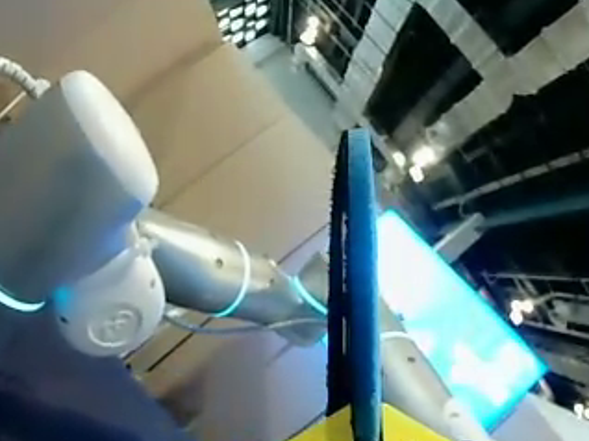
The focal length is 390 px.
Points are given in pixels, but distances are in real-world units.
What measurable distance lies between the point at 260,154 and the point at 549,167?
4.224m

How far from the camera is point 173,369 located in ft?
6.971

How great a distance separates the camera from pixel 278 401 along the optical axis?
2.027 meters

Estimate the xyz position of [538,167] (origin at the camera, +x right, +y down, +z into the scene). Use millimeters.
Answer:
(3350, -816, 4692)

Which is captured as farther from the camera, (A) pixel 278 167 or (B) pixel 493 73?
(B) pixel 493 73

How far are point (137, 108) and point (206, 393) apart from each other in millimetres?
1947

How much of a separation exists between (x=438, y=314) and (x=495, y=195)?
5216mm

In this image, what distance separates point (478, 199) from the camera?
627.9 cm

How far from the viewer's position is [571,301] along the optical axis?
5344 millimetres

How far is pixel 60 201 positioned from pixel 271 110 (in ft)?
8.023

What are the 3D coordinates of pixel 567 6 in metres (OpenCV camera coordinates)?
(2.614, -2.319, 2.851)

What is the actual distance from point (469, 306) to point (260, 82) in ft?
6.457

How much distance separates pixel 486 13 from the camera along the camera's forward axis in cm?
387.1

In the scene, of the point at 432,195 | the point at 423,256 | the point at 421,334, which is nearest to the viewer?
the point at 421,334

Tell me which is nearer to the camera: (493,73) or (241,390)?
(241,390)

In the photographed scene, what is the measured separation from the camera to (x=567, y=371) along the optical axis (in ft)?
20.179

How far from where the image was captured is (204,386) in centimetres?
208.2

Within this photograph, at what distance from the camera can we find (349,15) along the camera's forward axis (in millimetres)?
6098

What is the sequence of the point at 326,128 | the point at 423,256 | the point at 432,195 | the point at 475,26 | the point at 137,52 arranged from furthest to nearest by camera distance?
the point at 326,128 > the point at 432,195 > the point at 475,26 > the point at 137,52 > the point at 423,256

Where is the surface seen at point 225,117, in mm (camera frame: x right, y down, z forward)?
(-476, -677, 2520)

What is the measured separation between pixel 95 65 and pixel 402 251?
2.185m

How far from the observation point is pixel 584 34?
284.1 centimetres
